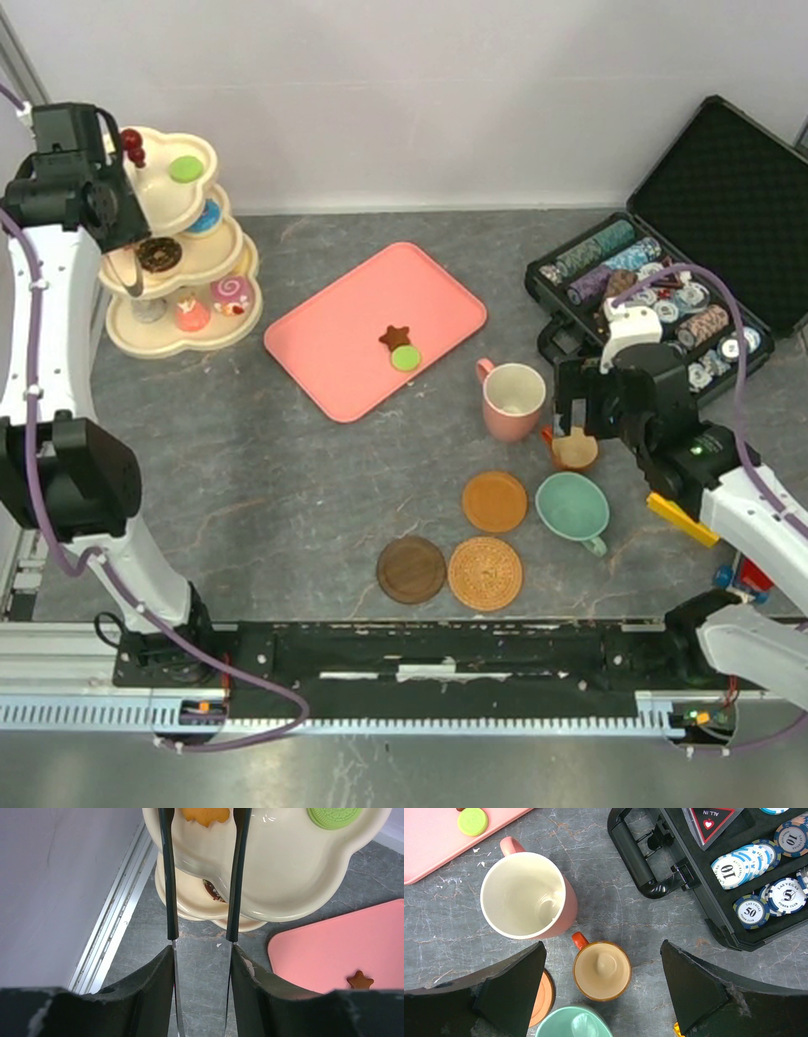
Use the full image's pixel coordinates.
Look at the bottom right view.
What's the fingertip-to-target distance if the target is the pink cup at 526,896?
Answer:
146 millimetres away.
